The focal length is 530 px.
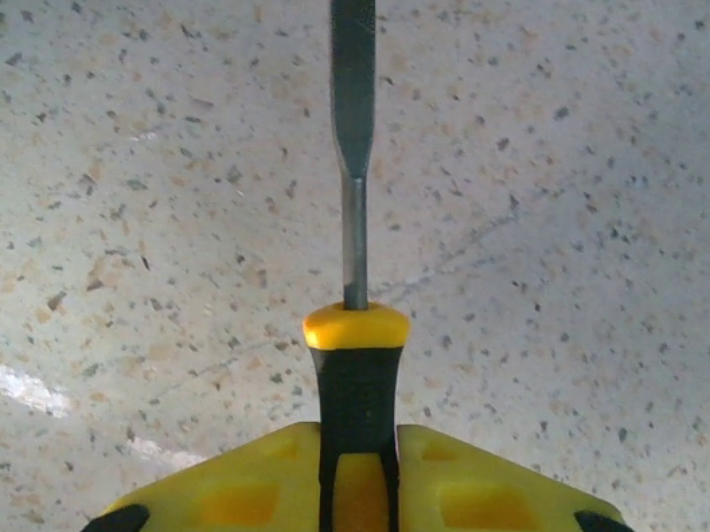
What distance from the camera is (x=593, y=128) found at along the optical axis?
140 mm

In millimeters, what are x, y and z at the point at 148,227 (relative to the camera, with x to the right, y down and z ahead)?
(-46, -9, 117)

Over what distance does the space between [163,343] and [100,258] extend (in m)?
0.024

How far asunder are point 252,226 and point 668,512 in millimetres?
157

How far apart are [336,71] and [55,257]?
0.247 feet

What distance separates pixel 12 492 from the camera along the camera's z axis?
0.118 m

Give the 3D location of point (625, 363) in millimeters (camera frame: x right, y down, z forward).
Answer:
(79, 29, 153)

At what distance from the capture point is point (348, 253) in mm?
88

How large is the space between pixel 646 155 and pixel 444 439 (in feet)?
0.356

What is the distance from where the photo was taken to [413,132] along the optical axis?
0.421 ft

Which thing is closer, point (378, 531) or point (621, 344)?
point (378, 531)

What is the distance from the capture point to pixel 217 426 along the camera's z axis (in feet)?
0.417

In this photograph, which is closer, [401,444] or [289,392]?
[401,444]

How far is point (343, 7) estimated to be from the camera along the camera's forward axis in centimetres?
8.2

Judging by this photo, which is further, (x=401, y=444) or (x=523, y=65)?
(x=523, y=65)

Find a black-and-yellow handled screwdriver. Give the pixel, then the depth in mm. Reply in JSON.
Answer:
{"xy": [355, 367], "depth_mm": 80}

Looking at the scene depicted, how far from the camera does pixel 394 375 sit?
0.081 m

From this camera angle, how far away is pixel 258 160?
121mm
